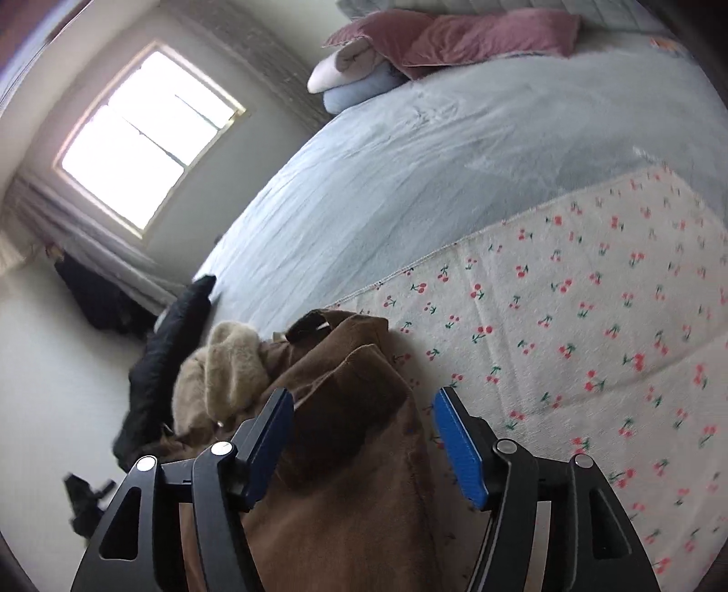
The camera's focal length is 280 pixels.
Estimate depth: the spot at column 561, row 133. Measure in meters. 0.26 m
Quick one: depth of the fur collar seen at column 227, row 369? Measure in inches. 13 in
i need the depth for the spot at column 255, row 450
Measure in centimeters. 8 cm
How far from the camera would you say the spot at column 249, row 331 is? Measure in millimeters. 359 mm
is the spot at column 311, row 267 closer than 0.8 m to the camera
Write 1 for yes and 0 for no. 1
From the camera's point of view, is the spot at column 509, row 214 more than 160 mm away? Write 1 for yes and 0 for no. 1
